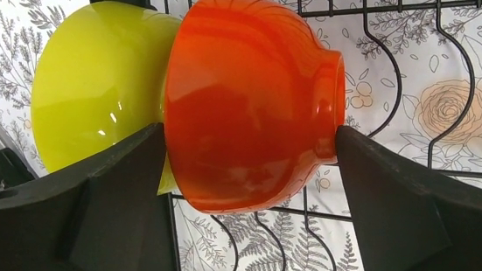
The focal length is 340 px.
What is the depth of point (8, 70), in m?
0.330
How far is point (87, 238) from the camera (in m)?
0.080
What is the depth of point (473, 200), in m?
0.070
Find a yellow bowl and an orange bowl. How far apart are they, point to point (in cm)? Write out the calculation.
Yellow bowl: pixel (101, 69), depth ≈ 14.5 cm
Orange bowl: pixel (254, 88), depth ≈ 12.8 cm
Difference across the image ≈ 6.6 cm
Depth difference = 14.5 - 12.8 = 1.7 cm
Straight-line distance = sqrt(difference across the image^2 + depth difference^2) = sqrt(6.6^2 + 1.7^2) = 6.8 cm
